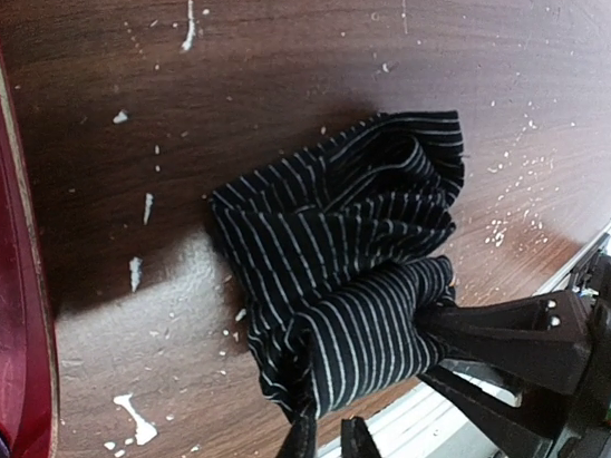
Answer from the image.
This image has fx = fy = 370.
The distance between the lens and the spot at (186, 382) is 14.2 centimeters.
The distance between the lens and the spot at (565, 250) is 37.8 centimeters.
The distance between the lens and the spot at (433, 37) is 15.2 centimeters.
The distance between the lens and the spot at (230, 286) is 14.0 centimeters.
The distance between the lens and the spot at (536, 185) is 26.3 centimeters.
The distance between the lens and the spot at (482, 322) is 13.2 centimeters.
